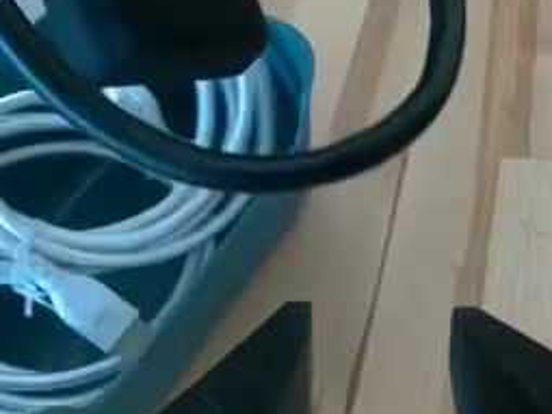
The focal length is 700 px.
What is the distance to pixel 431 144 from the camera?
345mm

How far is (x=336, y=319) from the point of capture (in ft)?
0.982

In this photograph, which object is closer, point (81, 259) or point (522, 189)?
point (81, 259)

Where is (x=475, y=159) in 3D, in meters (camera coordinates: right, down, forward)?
(0.096, -0.023, 0.334)

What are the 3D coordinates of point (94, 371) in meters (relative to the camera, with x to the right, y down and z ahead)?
(-0.066, 0.060, 0.258)

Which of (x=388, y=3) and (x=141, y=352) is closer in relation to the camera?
(x=141, y=352)

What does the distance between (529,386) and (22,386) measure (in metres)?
0.220

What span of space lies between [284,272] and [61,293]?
103 mm

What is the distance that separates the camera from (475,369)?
0.090m

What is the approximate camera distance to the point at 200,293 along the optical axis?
273 millimetres

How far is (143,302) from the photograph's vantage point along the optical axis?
316 millimetres

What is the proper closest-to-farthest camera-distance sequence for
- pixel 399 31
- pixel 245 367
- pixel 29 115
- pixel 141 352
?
1. pixel 245 367
2. pixel 141 352
3. pixel 29 115
4. pixel 399 31

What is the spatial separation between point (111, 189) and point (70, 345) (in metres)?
0.080

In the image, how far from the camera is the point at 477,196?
321mm

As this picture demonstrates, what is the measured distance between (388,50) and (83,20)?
23.8 cm

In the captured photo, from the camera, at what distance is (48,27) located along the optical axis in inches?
7.64

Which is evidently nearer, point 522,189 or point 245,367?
point 245,367

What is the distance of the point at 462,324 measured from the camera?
99 mm

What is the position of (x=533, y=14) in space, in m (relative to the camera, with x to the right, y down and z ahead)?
(0.144, -0.108, 0.384)

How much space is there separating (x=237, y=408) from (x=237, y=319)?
240mm

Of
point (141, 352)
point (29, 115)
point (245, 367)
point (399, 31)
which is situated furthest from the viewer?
point (399, 31)

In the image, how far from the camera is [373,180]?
0.339 metres

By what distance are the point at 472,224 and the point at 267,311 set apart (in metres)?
0.100
